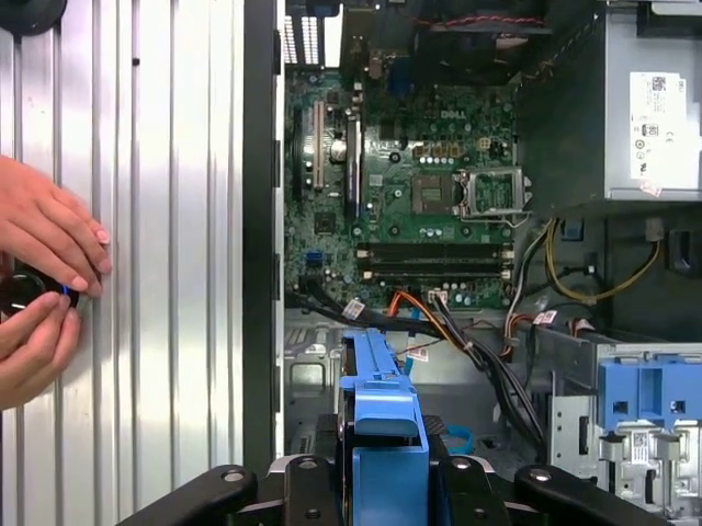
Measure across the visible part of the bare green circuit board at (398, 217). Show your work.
Actual size ≈ 19.5 cm
Endpoints: (397, 287), (401, 98)
Size in pixels = sqrt((401 - 397)^2 + (287 - 98)^2) = 189 px
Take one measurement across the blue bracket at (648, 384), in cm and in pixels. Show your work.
Actual size ≈ 4.3 cm
Endpoints: (648, 361), (650, 421)
Size in pixels = sqrt((650 - 648)^2 + (421 - 361)^2) = 60 px
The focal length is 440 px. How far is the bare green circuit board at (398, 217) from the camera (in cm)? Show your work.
Depth = focal length * actual size / size in pixels = 440 * 19.5 / 189 = 45.4 cm
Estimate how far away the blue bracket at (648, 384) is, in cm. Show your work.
Depth = focal length * actual size / size in pixels = 440 * 4.3 / 60 = 31.5 cm
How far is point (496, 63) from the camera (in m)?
0.364
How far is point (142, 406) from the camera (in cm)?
45.7
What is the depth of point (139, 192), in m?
0.456
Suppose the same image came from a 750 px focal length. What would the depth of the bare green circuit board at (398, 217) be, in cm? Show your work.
Depth = focal length * actual size / size in pixels = 750 * 19.5 / 189 = 77.4 cm
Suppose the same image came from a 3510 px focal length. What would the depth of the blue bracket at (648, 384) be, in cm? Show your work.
Depth = focal length * actual size / size in pixels = 3510 * 4.3 / 60 = 251.6 cm
